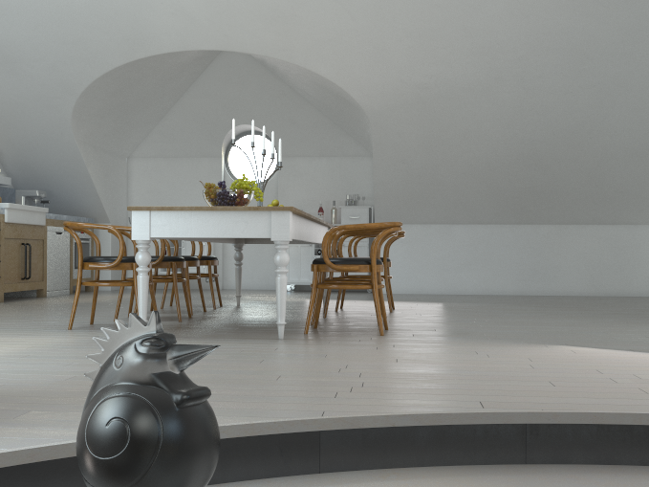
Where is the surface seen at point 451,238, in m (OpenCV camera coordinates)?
(1.64, -0.06, 11.01)

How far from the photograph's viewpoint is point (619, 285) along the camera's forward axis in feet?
35.5

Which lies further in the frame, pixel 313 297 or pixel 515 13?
pixel 515 13

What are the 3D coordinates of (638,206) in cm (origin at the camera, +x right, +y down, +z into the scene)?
(387, -46, 1053)

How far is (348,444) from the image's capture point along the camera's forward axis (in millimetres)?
2695

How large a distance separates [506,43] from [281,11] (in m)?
2.29

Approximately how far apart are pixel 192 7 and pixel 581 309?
483 cm

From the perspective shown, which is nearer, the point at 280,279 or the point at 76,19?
the point at 280,279

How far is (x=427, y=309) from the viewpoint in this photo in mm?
7987

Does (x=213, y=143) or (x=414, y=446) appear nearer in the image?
(x=414, y=446)

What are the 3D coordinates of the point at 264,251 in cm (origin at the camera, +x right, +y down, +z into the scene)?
(-86, 11, 1207)

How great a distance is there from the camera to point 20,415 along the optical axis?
2.66 metres

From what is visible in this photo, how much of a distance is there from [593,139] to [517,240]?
1806 millimetres

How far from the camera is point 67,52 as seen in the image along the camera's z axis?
9.03 metres

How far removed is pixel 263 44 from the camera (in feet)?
28.9

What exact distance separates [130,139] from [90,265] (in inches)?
246

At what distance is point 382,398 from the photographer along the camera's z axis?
10.00 ft

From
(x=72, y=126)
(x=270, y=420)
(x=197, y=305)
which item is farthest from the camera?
(x=72, y=126)

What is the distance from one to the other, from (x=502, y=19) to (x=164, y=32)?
342 centimetres

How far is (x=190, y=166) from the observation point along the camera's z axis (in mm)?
12042

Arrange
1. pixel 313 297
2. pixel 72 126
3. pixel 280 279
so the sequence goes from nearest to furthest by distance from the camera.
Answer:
pixel 280 279 → pixel 313 297 → pixel 72 126

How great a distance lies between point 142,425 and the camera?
1.78 metres

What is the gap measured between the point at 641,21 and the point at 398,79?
2457 millimetres
